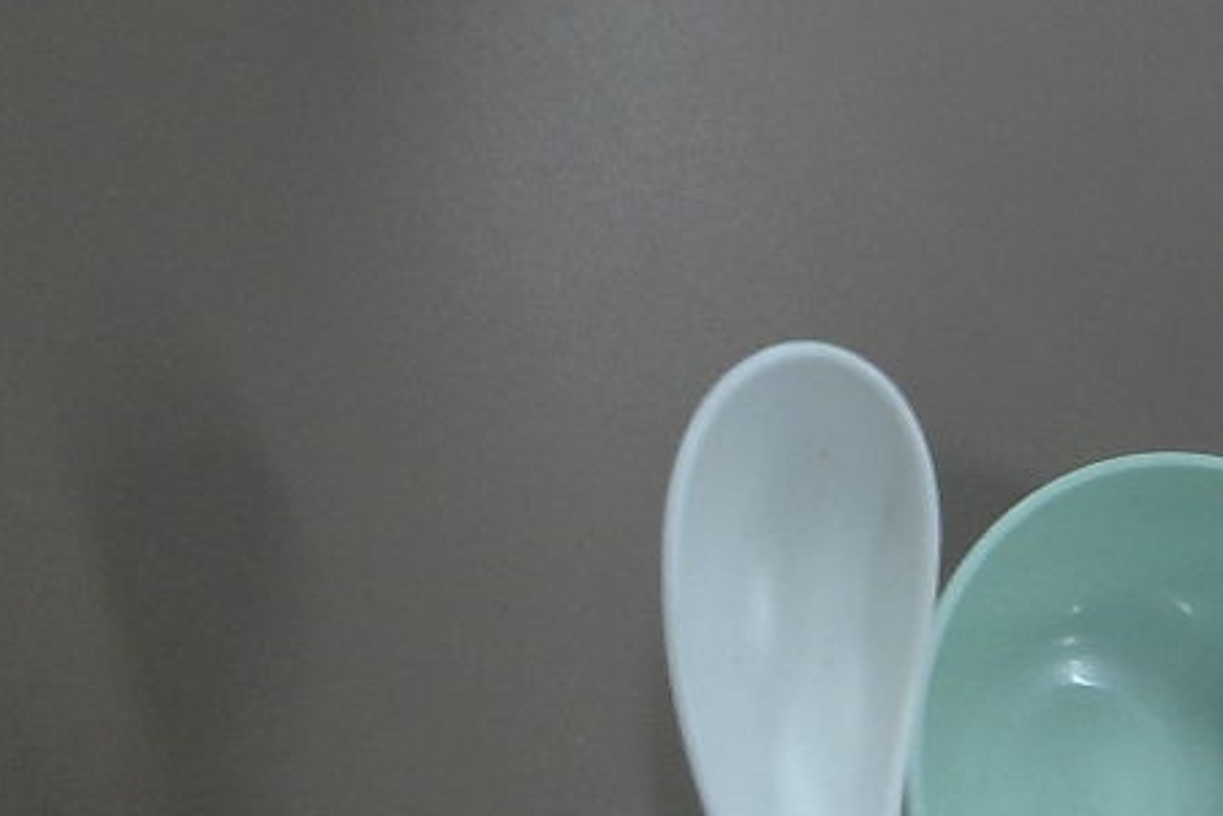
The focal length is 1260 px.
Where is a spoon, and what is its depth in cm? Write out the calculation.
Position in the image: (805, 507)
Edges: (683, 731), (911, 731)
Size in the image = 911 - 683 = 228 px
Real size: about 2.9 cm
Distance from the camera = focal length * real size / size in the image = 1260 * 2.9 / 228 = 16.0 cm
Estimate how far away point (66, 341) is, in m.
0.269
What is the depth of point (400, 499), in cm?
27.7
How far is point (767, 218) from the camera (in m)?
0.324
